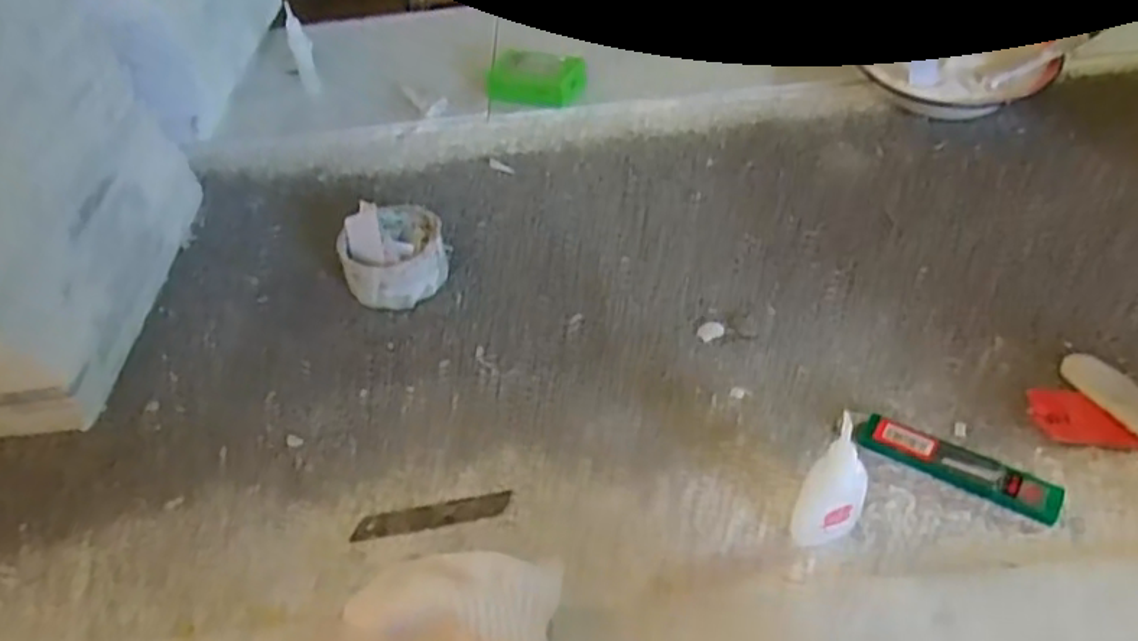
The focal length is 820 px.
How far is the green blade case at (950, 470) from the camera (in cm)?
49.6
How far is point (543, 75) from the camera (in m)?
0.865
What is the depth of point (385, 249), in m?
0.643
